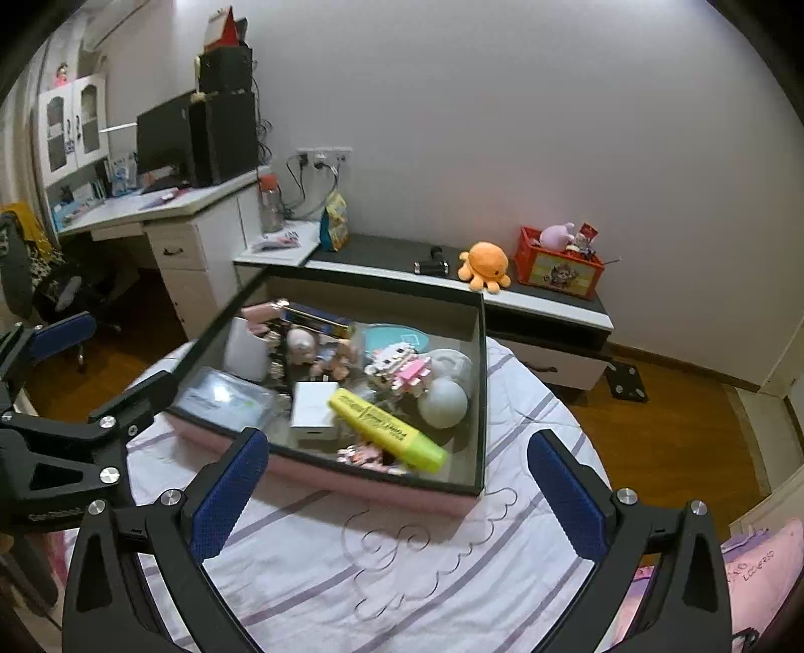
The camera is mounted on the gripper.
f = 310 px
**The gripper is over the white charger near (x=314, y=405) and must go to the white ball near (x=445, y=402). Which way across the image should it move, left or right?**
right

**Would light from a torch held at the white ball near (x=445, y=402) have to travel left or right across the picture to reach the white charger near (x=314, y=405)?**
left

